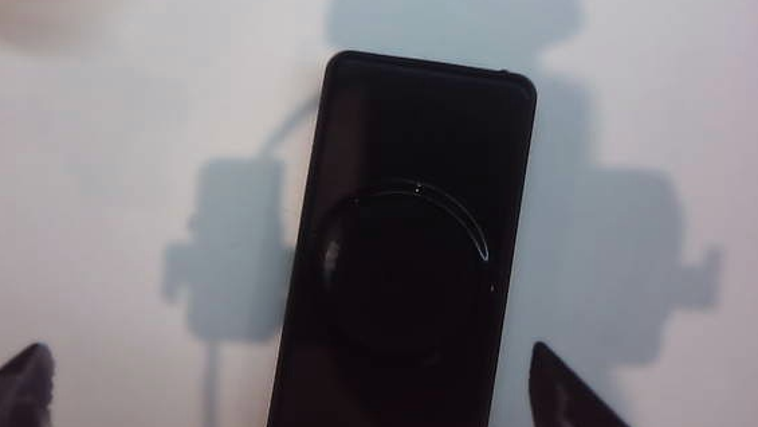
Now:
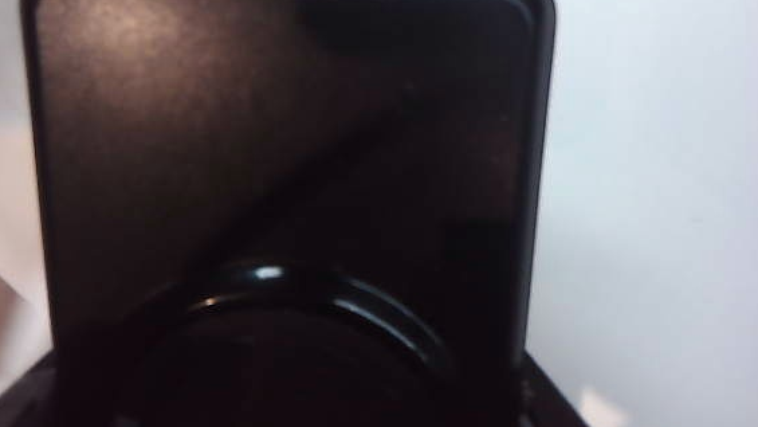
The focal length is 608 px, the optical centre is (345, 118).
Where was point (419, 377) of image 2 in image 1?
moved
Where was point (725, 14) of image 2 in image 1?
[222, 101]
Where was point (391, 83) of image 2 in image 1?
moved
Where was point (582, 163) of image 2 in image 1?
[151, 227]
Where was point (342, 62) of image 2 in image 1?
moved
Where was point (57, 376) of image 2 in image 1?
on the gripper
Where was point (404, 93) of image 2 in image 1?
moved
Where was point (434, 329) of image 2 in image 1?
moved
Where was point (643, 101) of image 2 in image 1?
[183, 171]
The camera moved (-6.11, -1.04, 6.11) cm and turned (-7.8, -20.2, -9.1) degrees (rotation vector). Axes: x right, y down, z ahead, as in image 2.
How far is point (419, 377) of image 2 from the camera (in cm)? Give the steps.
In image 1: it moved, so can't triangulate
Estimated depth ≈ 8.4 cm
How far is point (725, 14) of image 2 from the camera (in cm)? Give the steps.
In image 1: (222, 101)
Lens distortion: small
Without the rotation = (222, 101) rotated by (7.8, 20.2, 9.1) degrees = (449, 15)
Parallax in x = 449 - 725 = -276 px
Pixels from centre = 449 - 345 = 104 px
Depth = (focal length · move right - pixels from centre · move ahead) / parallax = (608 · (-6.11) - 104 · 6.11) / (-276) = (-3714.88 - 635.44) / (-276) = -4350.32 / (-276) = 15.8 cm
